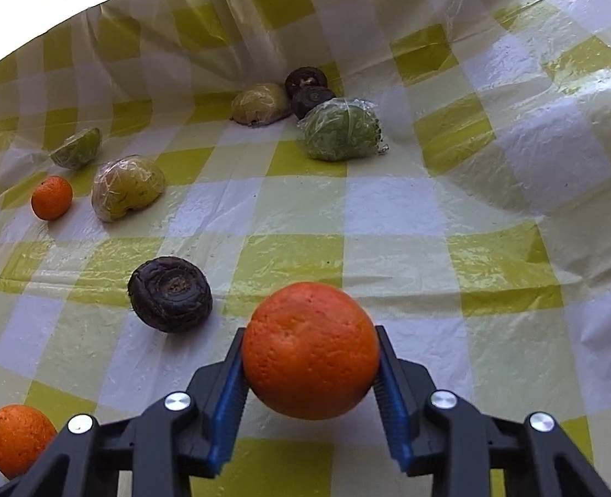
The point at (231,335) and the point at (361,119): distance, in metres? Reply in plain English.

The 3D distance between the point at (231,335) and the point at (361,119) comes to 0.171 m.

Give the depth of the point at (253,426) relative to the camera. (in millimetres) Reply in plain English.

The camera is separated from the point at (253,426) by 121 mm.

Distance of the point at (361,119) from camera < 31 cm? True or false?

true

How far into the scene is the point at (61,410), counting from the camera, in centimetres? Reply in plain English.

Measured from the camera, the point at (61,410) is 12.6 cm away.

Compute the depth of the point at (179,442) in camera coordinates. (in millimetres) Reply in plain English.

Looking through the camera, the point at (179,442) is about 67 mm away.

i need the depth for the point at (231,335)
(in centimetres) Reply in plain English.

From the viewpoint of this photo, the point at (231,335) is 15.2 cm away.

